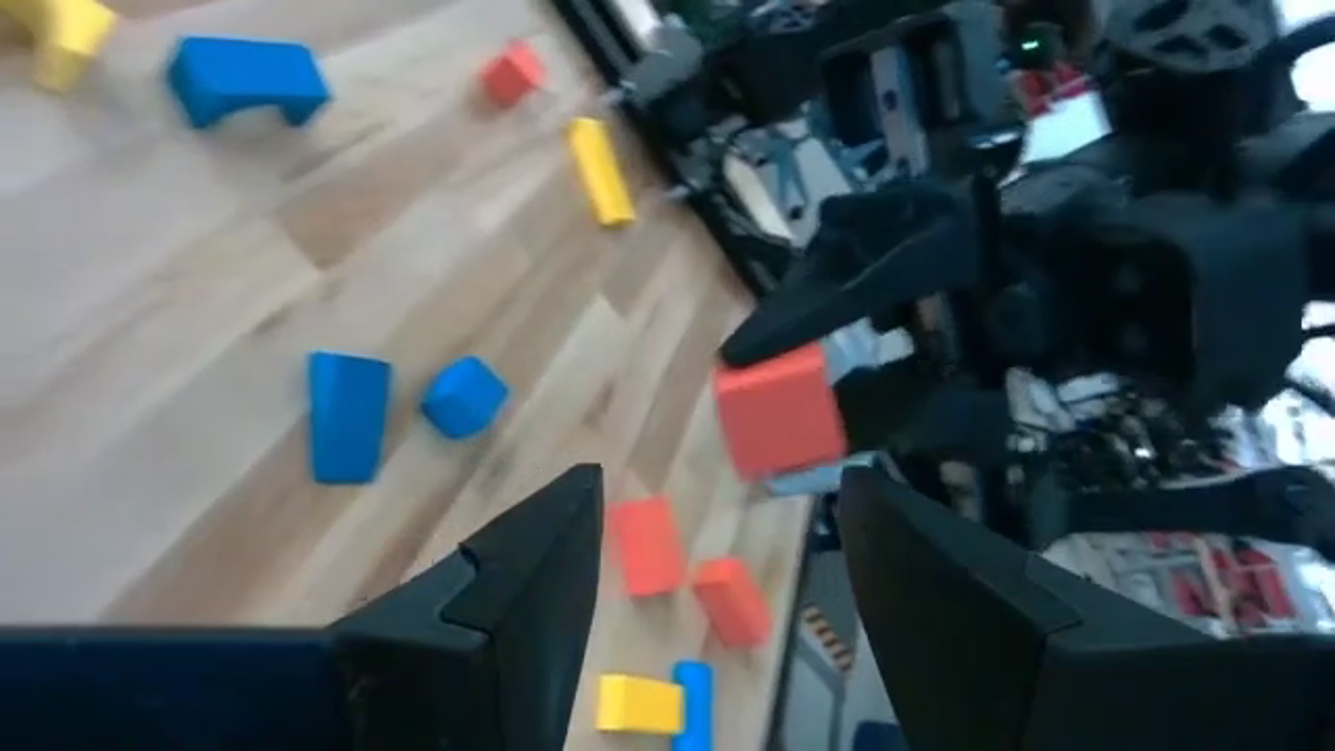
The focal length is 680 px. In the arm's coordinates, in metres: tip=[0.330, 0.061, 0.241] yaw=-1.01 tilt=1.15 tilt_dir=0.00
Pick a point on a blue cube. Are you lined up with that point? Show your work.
Blue cube: pixel (466, 397)
Going straight down, the gripper lands at: (175, 658)
Error right in the picture ≈ 0.083 m
Error up in the picture ≈ 0.138 m
Picture right, in the arm's axes = (cos(yaw), sin(yaw)) = (cos(-1.01), sin(-1.01)) = (0.532, -0.847)
Picture up, in the arm's axes = (-sin(yaw), cos(yaw)) = (0.847, 0.532)
Move = error right × picture right + error up × picture up = 0.083 × (0.532, -0.847) + 0.138 × (0.847, 0.532) = (0.161, 0.003) m
New position = tip + move = (0.330, 0.061) + (0.161, 0.003) = (0.491, 0.064) m
Length of the move = √(0.161² + 0.003²) = 0.161 m
Lined up (within 0.02 m)? 0.161 ≥ 0.02, so no
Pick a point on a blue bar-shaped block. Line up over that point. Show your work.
Blue bar-shaped block: pixel (693, 674)
Going straight down, the gripper lands at: (175, 658)
Error right in the picture ≈ 0.298 m
Error up in the picture ≈ 0.023 m (as if seen from straight overhead; perspective puts the point's pixel below the landing spot)
Picture right, in the arm's axes = (cos(yaw), sin(yaw)) = (cos(-1.01), sin(-1.01)) = (0.532, -0.847)
Picture up, in the arm's axes = (-sin(yaw), cos(yaw)) = (0.847, 0.532)
Move = error right × picture right + error up × picture up = 0.298 × (0.532, -0.847) + 0.023 × (0.847, 0.532) = (0.178, -0.240) m
New position = tip + move = (0.330, 0.061) + (0.178, -0.240) = (0.508, -0.179) m
Length of the move = √(0.178² + (-0.240)²) = 0.299 m
Lined up before moving (within 0.02 m)? 0.299 ≥ 0.02, so no
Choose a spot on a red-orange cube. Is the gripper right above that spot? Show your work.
Red-orange cube: pixel (781, 420)
Going straight down, the gripper lands at: (175, 658)
Error right in the picture ≈ 0.057 m
Error up in the picture ≈ 0.046 m
Picture right, in the arm's axes = (cos(yaw), sin(yaw)) = (cos(-1.01), sin(-1.01)) = (0.532, -0.847)
Picture up, in the arm's axes = (-sin(yaw), cos(yaw)) = (0.847, 0.532)
Move = error right × picture right + error up × picture up = 0.057 × (0.532, -0.847) + 0.046 × (0.847, 0.532) = (0.069, -0.024) m
New position = tip + move = (0.330, 0.061) + (0.069, -0.024) = (0.399, 0.037) m
Length of the move = √(0.069² + (-0.024)²) = 0.073 m
Lined up (within 0.02 m)? 0.073 ≥ 0.02, so no
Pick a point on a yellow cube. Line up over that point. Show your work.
Yellow cube: pixel (641, 701)
Going straight down, the gripper lands at: (175, 658)
Error right in the picture ≈ 0.247 m
Error up in the picture ≈ 0.003 m
Picture right, in the arm's axes = (cos(yaw), sin(yaw)) = (cos(-1.01), sin(-1.01)) = (0.532, -0.847)
Picture up, in the arm's axes = (-sin(yaw), cos(yaw)) = (0.847, 0.532)
Move = error right × picture right + error up × picture up = 0.247 × (0.532, -0.847) + 0.003 × (0.847, 0.532) = (0.134, -0.208) m
New position = tip + move = (0.330, 0.061) + (0.134, -0.208) = (0.464, -0.147) m
Length of the move = √(0.134² + (-0.208)²) = 0.247 m
Lined up before moving (within 0.02 m)? 0.247 ≥ 0.02, so no
